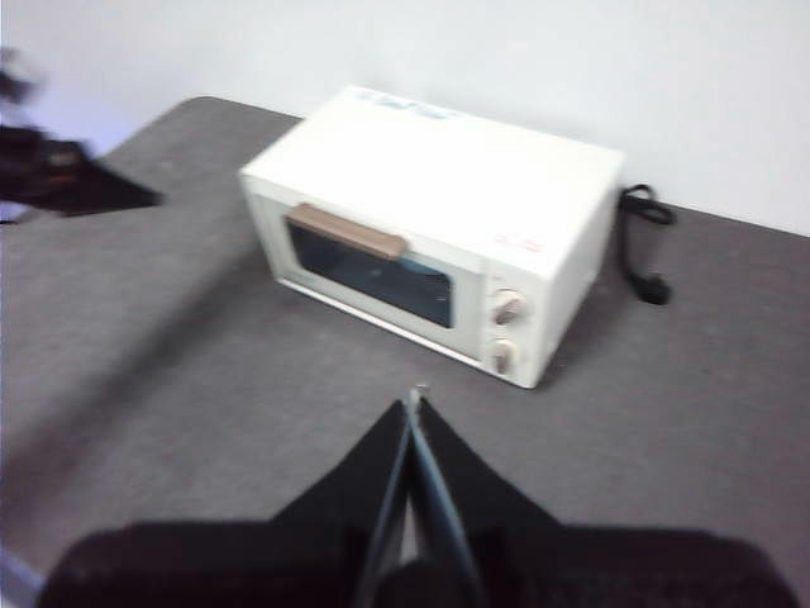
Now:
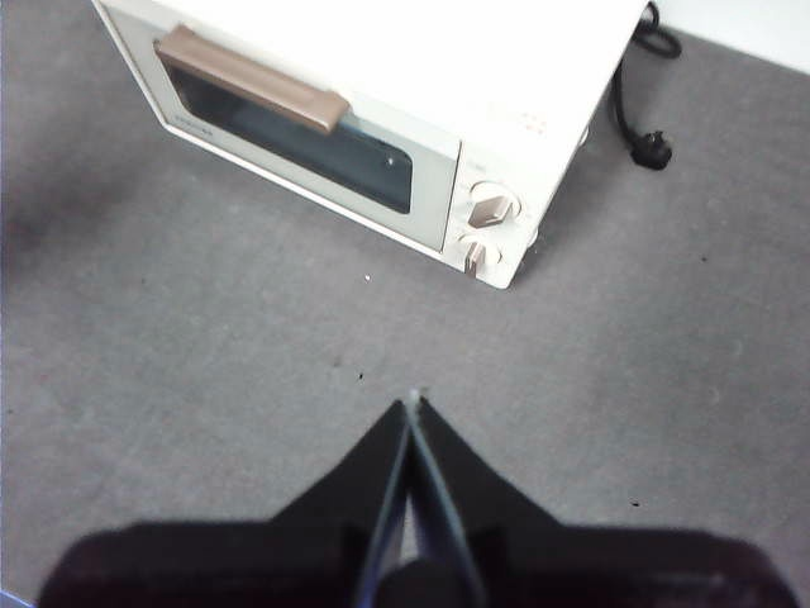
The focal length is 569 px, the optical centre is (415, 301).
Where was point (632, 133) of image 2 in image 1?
[636, 277]
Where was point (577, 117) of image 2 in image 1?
[561, 243]
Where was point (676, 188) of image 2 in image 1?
[676, 318]
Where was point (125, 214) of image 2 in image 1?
[242, 341]
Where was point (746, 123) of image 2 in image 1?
[732, 269]
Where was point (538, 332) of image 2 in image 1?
[563, 428]
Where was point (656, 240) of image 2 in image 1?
[662, 357]
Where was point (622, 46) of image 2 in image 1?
[593, 202]
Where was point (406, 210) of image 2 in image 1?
[450, 325]
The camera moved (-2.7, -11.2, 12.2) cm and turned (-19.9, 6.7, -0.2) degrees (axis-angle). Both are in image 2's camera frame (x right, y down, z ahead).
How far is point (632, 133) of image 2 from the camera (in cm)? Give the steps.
Same point in image 1: (636, 277)
Lens distortion: small
Without the rotation = (636, 277) rotated by (19.9, -6.7, 0.2) degrees = (576, 73)
Shift in y = 73 - 133 = -60 px
Pixels from centre = 73 - 301 = -228 px
Depth = (focal length * move down - pixels from centre * move ahead) / shift = (569 * (-11.2) - (-228) * 12.2) / (-60) = (-6372.8 - (-2781.6)) / (-60) = -3591.2 / (-60) = 59.9 cm
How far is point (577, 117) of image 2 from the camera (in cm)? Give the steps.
Same point in image 1: (561, 243)
Lens distortion: small
Without the rotation = (561, 243) rotated by (19.9, -6.7, 0.2) degrees = (503, 31)
Shift in y = 31 - 117 = -86 px
Pixels from centre = 31 - 301 = -270 px
Depth = (focal length * move down - pixels from centre * move ahead) / shift = (569 * (-11.2) - (-270) * 12.2) / (-86) = (-6372.8 - (-3294)) / (-86) = -3078.8 / (-86) = 35.8 cm
